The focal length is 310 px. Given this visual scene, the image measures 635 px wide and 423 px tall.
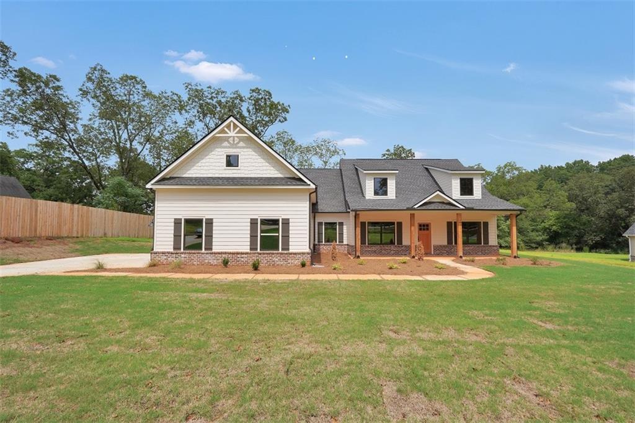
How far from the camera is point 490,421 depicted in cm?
304

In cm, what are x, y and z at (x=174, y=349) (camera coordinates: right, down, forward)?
(-214, 207, 459)

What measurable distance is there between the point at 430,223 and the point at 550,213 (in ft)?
105

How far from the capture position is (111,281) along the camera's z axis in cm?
998

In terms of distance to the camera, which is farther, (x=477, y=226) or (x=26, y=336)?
(x=477, y=226)

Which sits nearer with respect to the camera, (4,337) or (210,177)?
(4,337)

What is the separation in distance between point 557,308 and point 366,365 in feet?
19.0

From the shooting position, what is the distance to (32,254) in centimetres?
1688

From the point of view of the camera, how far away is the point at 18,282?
9469 mm

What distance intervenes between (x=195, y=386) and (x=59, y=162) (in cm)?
5020

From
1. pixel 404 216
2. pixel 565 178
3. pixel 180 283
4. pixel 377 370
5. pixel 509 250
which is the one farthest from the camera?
pixel 565 178

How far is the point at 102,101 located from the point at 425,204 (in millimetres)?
39259

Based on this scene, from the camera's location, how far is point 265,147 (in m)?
15.7

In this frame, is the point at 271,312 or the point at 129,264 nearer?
the point at 271,312

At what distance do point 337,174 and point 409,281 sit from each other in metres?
16.7

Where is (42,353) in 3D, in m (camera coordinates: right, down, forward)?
(-3.93, 2.03, 4.38)

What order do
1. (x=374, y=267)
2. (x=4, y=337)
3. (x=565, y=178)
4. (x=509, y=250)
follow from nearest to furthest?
(x=4, y=337) → (x=374, y=267) → (x=509, y=250) → (x=565, y=178)

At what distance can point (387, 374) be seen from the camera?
391cm

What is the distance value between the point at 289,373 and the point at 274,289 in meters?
5.27

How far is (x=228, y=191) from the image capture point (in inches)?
593

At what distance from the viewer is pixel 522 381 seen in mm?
3787

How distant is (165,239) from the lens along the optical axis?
14984 mm

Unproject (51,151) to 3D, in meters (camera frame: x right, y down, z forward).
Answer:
(-34.36, -7.72, 39.56)
